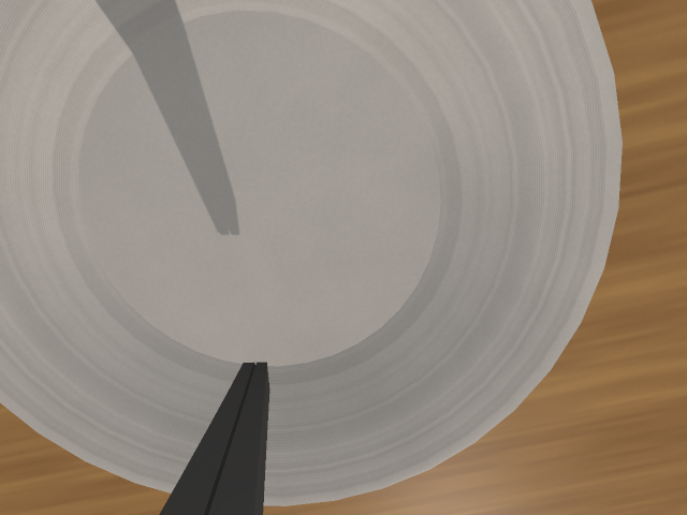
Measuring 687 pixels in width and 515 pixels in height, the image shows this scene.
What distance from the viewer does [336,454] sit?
12.8 centimetres

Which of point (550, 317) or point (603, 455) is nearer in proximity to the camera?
point (550, 317)

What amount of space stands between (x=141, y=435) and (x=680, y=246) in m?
0.157

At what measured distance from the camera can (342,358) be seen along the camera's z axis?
13.0cm

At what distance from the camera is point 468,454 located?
0.485ft

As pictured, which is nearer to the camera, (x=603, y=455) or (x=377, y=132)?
(x=377, y=132)

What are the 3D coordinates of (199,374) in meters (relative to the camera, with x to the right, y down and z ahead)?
(-0.041, 0.034, 0.130)

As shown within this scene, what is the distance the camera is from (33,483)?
0.152 metres

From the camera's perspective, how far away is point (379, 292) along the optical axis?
0.407ft

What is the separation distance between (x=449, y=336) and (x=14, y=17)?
123 mm

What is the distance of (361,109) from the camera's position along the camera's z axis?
108mm

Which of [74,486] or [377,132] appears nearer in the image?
[377,132]

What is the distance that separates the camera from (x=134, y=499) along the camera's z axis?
0.154 meters

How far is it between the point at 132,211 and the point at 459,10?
90mm

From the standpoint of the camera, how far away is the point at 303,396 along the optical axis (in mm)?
131

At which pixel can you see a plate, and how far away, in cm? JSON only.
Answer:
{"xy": [296, 223], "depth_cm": 11.7}

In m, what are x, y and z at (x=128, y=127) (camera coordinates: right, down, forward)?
(-0.052, -0.031, 0.109)
